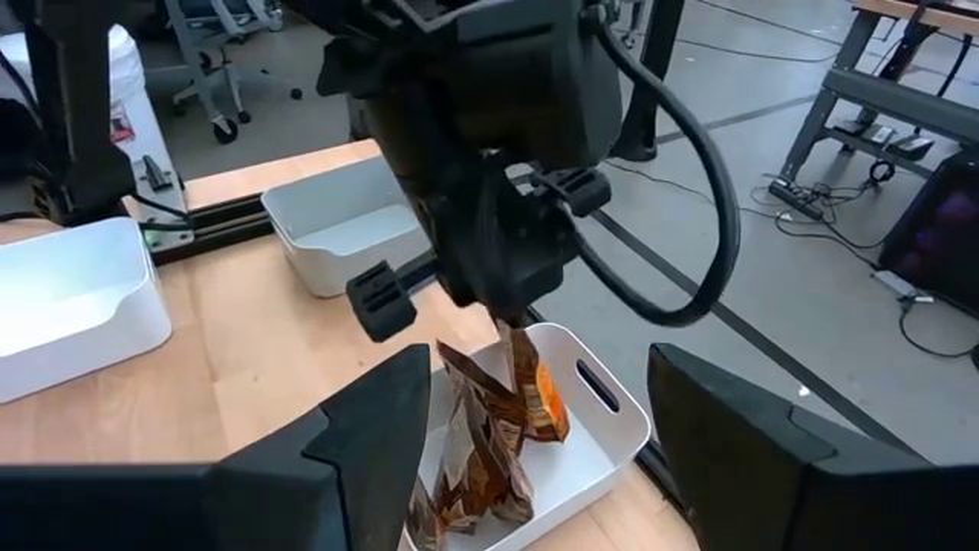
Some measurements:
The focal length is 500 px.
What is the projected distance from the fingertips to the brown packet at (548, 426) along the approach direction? 21.6 cm
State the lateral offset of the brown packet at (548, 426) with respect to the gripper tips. 3.2 cm right
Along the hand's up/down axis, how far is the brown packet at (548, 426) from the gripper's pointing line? 18.2 cm down
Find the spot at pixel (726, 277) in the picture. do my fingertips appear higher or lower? lower
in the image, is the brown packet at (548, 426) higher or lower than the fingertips lower
